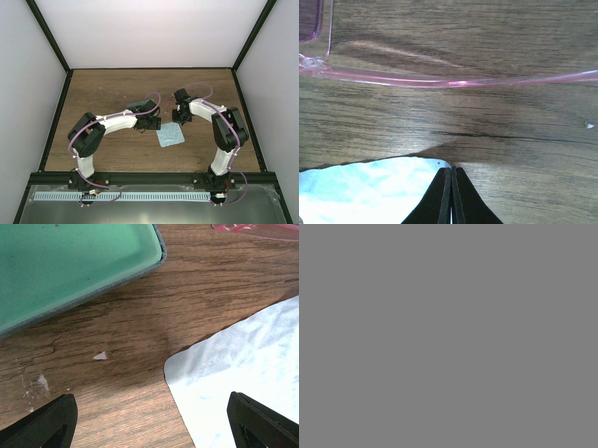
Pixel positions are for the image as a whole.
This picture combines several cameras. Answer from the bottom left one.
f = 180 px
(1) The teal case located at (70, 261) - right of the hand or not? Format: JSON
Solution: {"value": false}
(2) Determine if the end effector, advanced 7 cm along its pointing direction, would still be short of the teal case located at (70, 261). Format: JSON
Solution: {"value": false}
